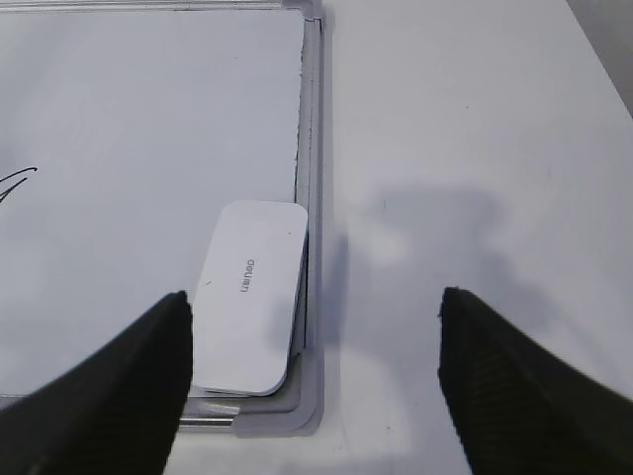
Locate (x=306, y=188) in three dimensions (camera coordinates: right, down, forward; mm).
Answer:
(-10, -24, 373)

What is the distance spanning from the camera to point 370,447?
27.3cm

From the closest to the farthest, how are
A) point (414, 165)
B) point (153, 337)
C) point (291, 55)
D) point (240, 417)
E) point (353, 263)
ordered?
point (153, 337) → point (240, 417) → point (353, 263) → point (414, 165) → point (291, 55)

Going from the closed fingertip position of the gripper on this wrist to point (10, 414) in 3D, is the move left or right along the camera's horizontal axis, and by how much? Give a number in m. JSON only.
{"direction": "left", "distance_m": 0.044}

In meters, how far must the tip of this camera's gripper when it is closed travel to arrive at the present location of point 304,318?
0.19

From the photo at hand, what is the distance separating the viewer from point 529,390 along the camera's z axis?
0.251 ft

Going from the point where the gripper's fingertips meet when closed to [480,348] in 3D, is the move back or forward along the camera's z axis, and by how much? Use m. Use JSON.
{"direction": "back", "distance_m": 0.026}

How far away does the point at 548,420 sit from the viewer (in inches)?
2.74

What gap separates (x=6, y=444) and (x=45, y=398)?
0.01 metres

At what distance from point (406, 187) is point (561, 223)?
116 millimetres

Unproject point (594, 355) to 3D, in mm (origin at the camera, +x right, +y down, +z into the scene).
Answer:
(171, 85, 304)

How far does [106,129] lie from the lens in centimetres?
42.2

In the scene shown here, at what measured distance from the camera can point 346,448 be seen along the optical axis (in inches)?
10.74

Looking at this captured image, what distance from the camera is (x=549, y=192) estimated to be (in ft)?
1.25

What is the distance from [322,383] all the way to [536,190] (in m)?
0.23

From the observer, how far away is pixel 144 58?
18.88 inches

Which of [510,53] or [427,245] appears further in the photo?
[510,53]

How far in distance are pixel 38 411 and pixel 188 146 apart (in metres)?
0.35

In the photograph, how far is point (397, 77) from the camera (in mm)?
466

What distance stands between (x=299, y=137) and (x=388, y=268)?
0.14 meters

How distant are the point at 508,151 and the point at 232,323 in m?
0.27

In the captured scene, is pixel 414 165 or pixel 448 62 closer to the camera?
pixel 414 165

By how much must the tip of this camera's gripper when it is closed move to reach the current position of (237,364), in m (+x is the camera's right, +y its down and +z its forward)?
(-0.043, 0.054, 0.147)

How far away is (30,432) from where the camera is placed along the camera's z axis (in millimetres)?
66

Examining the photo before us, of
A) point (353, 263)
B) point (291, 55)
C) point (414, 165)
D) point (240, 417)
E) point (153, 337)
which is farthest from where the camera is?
point (291, 55)

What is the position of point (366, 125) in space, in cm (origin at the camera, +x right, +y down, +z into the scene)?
(4.2, -8.3, 42.8)
